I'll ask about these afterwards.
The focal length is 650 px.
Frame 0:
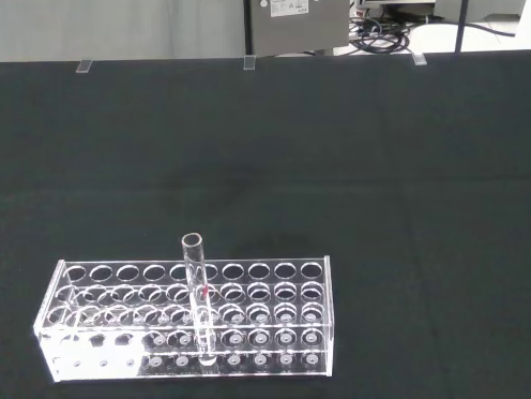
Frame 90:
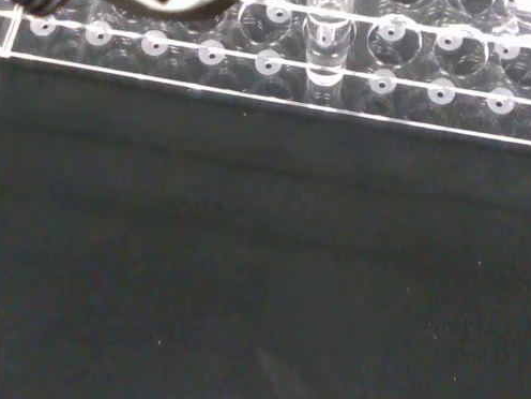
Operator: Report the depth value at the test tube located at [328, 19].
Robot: 23.0 cm
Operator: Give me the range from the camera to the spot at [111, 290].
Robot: 24.9 cm
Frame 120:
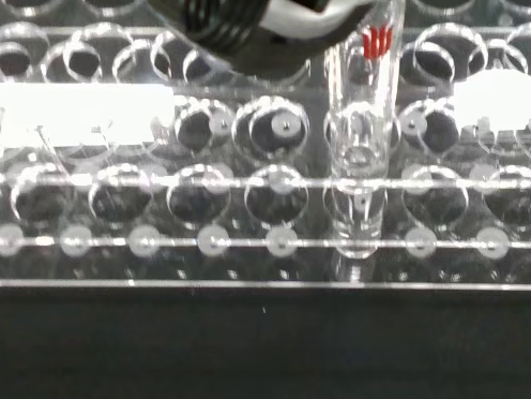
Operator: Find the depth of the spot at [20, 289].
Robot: 23.0 cm
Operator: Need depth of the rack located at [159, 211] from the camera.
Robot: 23.6 cm
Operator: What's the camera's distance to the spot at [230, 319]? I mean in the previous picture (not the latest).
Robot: 24.5 cm
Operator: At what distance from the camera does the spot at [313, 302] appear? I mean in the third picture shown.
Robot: 22.0 cm
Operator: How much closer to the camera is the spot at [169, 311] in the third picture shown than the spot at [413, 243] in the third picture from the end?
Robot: 49.7 cm
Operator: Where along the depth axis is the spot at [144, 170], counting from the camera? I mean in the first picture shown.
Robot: 83.7 cm
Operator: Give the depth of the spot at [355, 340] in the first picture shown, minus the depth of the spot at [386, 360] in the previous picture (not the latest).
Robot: 37.9 cm
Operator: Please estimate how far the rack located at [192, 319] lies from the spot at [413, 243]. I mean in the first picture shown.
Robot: 27.0 cm
